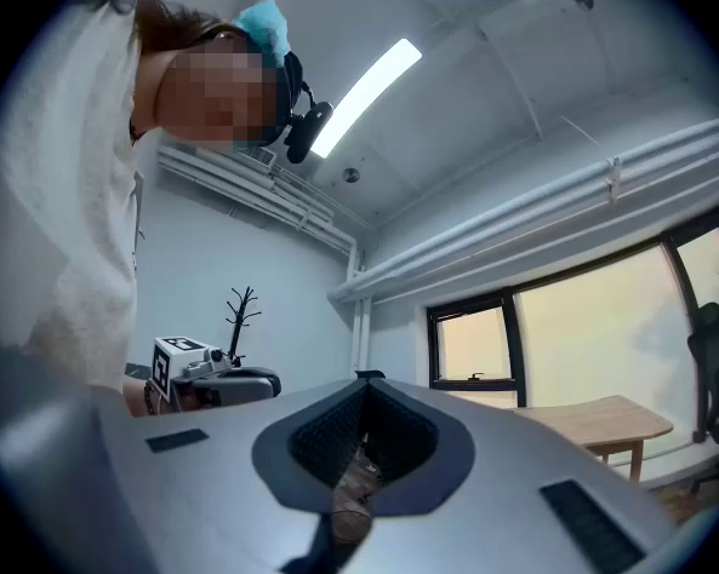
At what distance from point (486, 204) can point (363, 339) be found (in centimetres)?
207.3

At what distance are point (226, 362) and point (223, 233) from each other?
237.0cm

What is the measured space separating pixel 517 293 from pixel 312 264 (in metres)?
2.55

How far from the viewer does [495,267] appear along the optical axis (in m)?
1.40

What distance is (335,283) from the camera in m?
2.79

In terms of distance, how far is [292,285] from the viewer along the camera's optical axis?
2.35 meters

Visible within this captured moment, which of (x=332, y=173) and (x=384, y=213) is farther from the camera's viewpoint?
(x=384, y=213)

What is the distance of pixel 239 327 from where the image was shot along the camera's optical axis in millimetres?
1651

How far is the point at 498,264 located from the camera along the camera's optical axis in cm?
137.1

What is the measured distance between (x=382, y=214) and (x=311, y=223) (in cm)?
112.9

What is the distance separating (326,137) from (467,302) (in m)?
2.15

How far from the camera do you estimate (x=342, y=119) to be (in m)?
1.23

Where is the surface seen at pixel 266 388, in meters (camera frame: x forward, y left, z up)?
(0.176, 0.104, -0.112)

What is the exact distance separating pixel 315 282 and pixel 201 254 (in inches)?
58.53

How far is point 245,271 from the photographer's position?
2.00 m

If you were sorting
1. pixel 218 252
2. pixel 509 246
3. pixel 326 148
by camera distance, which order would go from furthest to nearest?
1. pixel 218 252
2. pixel 326 148
3. pixel 509 246

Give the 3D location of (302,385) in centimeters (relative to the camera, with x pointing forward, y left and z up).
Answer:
(201.8, 70.2, -119.7)

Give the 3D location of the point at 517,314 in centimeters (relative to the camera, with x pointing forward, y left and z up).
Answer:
(133.9, -144.7, -25.2)

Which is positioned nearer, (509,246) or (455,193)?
(509,246)

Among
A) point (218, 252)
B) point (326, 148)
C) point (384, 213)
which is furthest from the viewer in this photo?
point (384, 213)

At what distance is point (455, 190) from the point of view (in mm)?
1857

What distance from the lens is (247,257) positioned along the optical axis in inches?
81.40

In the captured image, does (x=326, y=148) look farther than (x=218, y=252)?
No
